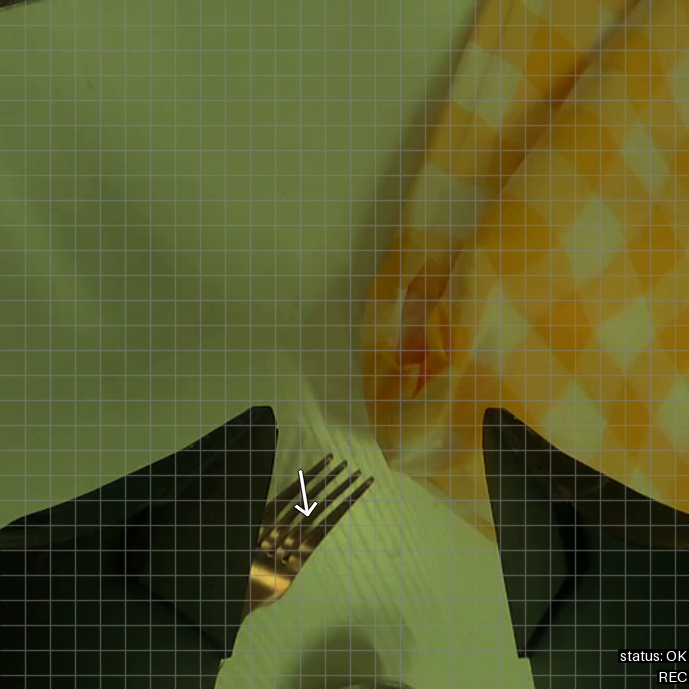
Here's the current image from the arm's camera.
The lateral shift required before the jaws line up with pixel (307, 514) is 29 millimeters to the left.
